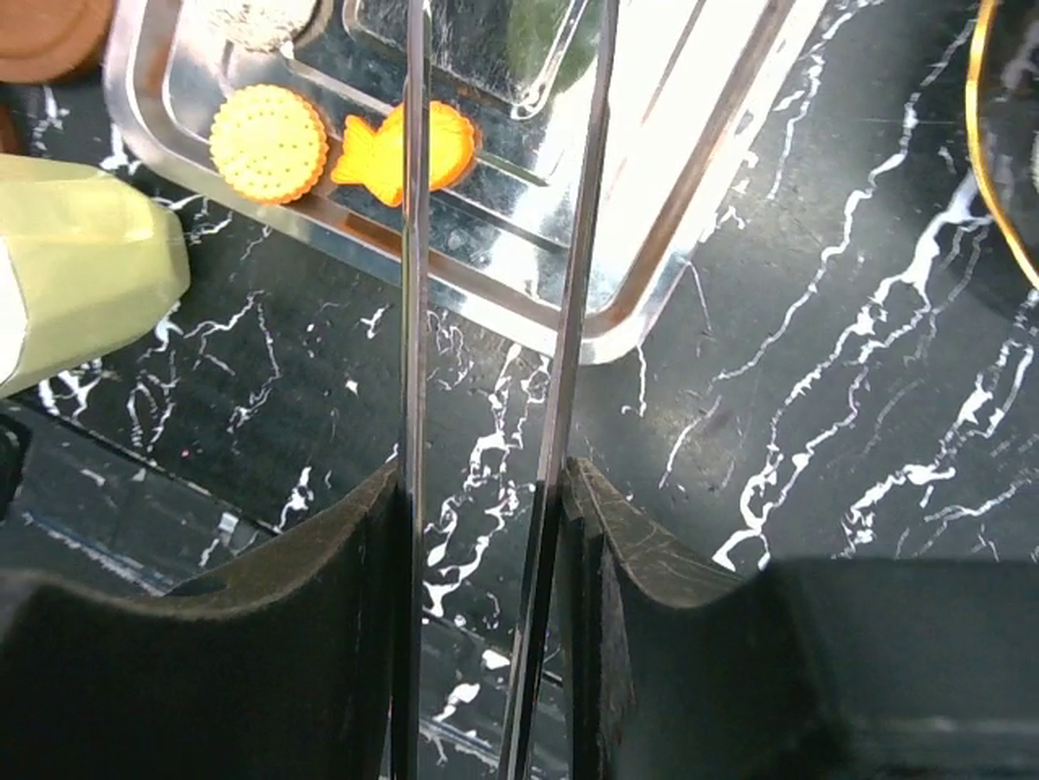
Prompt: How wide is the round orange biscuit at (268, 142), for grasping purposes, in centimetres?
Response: 4.8 centimetres

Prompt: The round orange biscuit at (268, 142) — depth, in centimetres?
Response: 26.4 centimetres

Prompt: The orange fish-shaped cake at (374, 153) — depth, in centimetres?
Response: 26.4 centimetres

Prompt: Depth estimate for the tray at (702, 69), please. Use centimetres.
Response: 25.6 centimetres

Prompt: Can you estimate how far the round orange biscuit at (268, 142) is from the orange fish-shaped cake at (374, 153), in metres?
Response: 0.044 metres

